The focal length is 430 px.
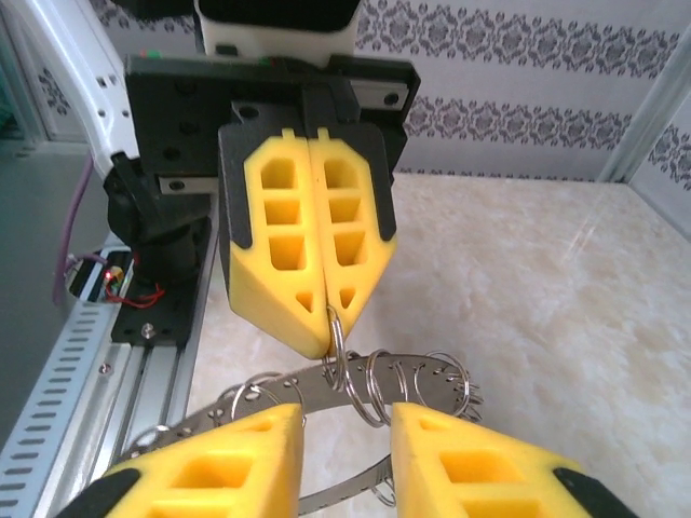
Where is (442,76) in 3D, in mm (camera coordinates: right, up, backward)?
(155, 302, -680)

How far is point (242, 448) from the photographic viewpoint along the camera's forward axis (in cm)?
7.0

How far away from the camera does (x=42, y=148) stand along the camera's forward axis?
25.00 inches

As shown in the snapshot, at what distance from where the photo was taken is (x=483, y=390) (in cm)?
41.1

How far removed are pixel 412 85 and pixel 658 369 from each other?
46.4cm

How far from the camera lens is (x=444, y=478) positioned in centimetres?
6.2

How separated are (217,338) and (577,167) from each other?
0.754 meters

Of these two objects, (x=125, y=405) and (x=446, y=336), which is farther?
(x=446, y=336)

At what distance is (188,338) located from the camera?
415 millimetres

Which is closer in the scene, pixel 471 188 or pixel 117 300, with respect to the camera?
pixel 117 300

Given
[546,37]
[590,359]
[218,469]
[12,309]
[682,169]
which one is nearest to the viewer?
[218,469]

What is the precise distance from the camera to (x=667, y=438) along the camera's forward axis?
1.291 ft

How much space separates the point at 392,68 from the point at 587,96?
0.732 m

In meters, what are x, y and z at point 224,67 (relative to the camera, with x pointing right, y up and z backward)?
(-0.038, 0.062, -0.133)

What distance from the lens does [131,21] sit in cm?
57.3

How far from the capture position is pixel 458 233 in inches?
23.62

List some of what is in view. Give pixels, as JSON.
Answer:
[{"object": "keyring", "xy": [293, 380]}]

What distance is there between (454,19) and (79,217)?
591 millimetres
